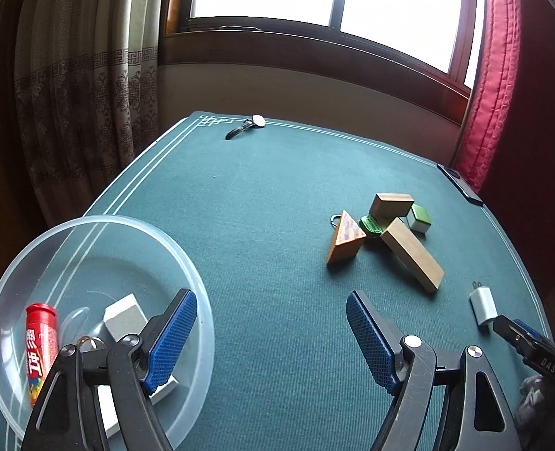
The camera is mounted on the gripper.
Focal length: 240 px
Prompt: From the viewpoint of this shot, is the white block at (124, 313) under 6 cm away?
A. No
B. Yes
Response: A

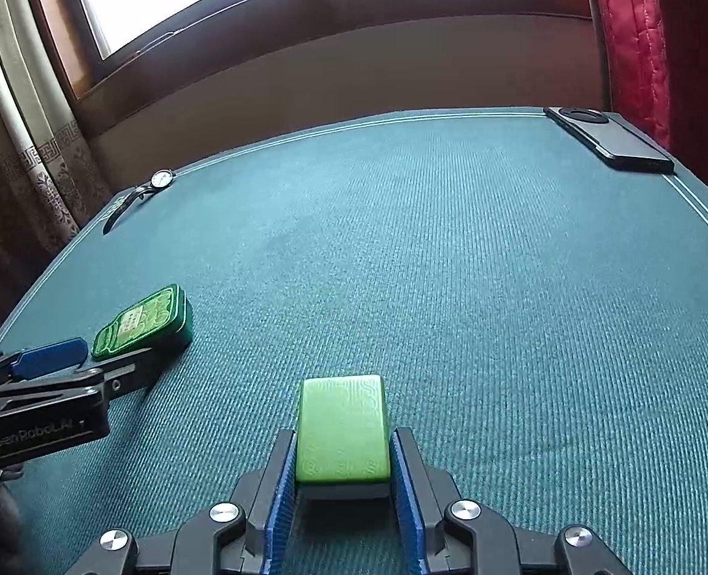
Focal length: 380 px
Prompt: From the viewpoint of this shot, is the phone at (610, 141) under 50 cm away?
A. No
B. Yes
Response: B

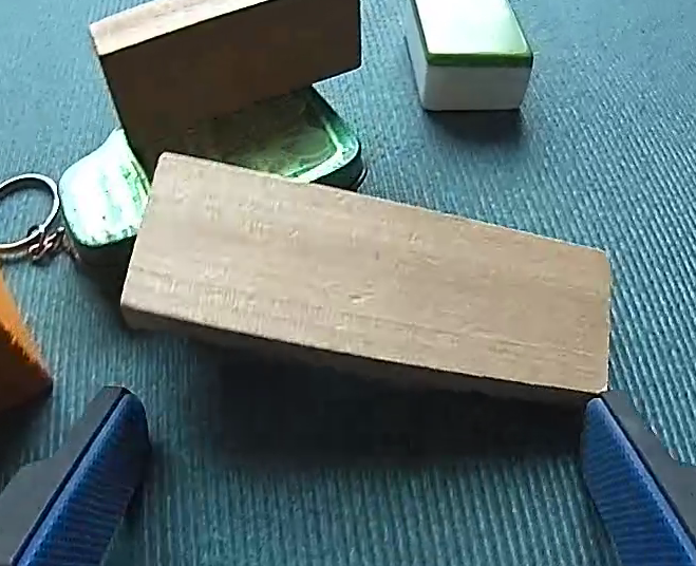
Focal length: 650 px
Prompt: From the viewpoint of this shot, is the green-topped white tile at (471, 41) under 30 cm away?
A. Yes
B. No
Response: A

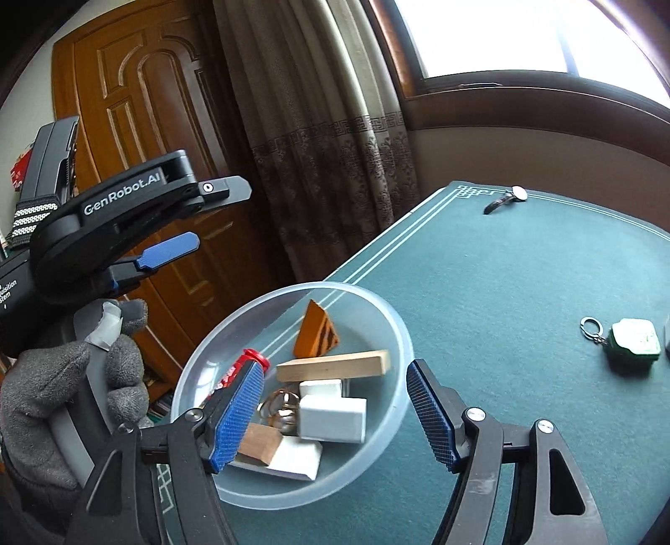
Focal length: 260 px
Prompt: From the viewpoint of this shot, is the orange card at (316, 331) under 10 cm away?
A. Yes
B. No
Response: B

